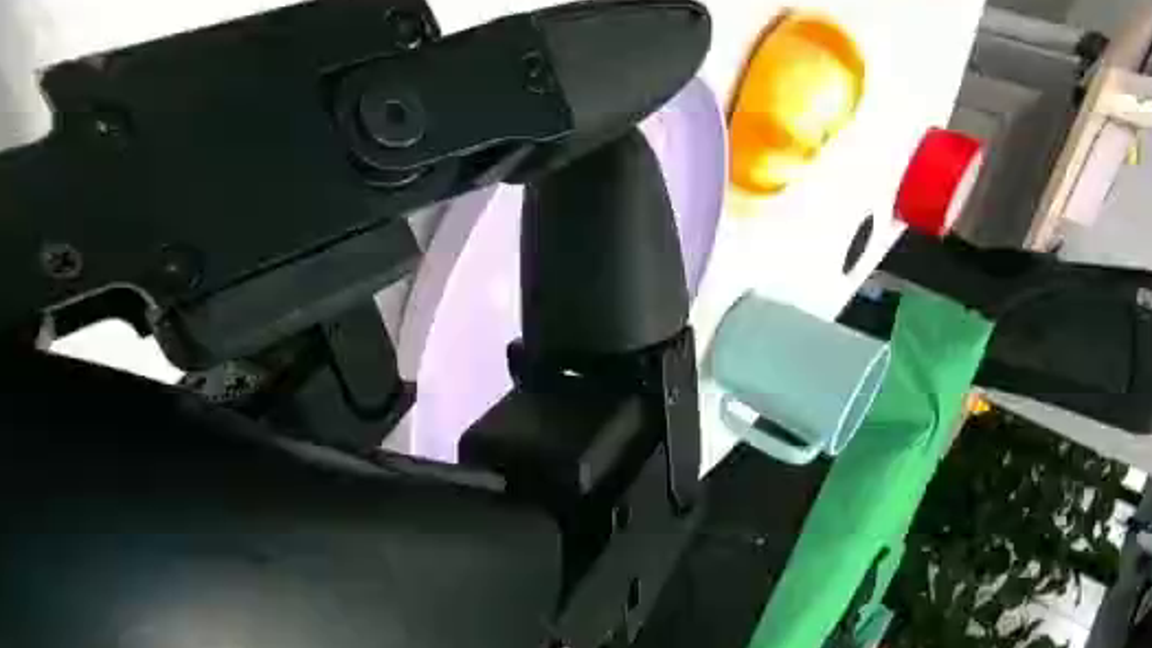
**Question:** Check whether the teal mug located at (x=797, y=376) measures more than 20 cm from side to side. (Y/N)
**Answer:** N

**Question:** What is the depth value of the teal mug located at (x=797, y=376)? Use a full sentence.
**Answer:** The depth of the teal mug located at (x=797, y=376) is 52.1 cm.

